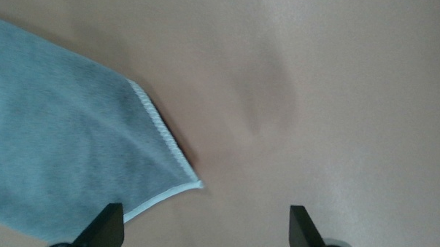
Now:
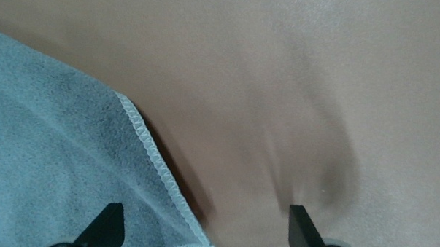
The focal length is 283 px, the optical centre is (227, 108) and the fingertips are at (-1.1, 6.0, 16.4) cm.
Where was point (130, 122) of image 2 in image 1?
[139, 99]
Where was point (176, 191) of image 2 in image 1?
[174, 146]
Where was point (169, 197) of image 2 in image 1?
[169, 150]
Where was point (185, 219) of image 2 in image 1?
[180, 164]
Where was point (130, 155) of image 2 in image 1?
[141, 122]
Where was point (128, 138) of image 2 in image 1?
[138, 111]
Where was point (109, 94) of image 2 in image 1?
[123, 80]
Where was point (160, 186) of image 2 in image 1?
[163, 143]
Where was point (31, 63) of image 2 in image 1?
[61, 57]
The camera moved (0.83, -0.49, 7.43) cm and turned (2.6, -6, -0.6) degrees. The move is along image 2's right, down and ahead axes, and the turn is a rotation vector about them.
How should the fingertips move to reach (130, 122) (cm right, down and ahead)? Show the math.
Match in image 1: (139, 99)
Lens distortion: small
Corrected for the turn = (139, 99) rotated by (-2.6, 6, 0.6) degrees = (171, 111)
Shift in x = 171 - 130 = 41 px
Pixels from centre = 171 - 227 = -56 px
Depth = (focal length × move right - pixels from centre × move ahead) / shift = (283 × 0.83 - (-56) × 7.43) / 41 = (234.89 - (-416.08)) / 41 = 650.97 / 41 = 15.9 cm
Right of the camera = (x - centre x) × depth / focal length = (130 - 227) × 15.9 / 283 = -5.4 cm
Down from the camera = (y - centre y) × depth / focal length = (122 - 108) × 15.9 / 283 = 0.8 cm
Offset = (right, down, depth) - fingertips = (-5.4, 0.8, 15.9) - (-1.1, 6.0, 16.4) = (-4.3, -5.2, -0.5) cm
Between the fingers? no
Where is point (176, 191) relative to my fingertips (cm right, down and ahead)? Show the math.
Match in image 1: (174, 146)
Lens distortion: small
Corrected for the turn = (174, 146) rotated by (-2.6, 6, 0.6) degrees = (203, 158)
Shift in y = 158 - 191 = -33 px
Pixels from centre = 158 - 108 = 50 px
Depth = (focal length × move down - pixels from centre × move ahead) / shift = (283 × (-0.49) - 50 × 7.43) / (-33) = (-138.67 - 371.5) / (-33) = -510.17 / (-33) = 15.5 cm
Right of the camera = (x - centre x) × depth / focal length = (176 - 227) × 15.5 / 283 = -2.8 cm
Down from the camera = (y - centre y) × depth / focal length = (191 - 108) × 15.5 / 283 = 4.5 cm
Offset = (right, down, depth) - fingertips = (-2.8, 4.5, 15.5) - (-1.1, 6.0, 16.4) = (-1.7, -1.5, -0.9) cm
Between the fingers? maybe
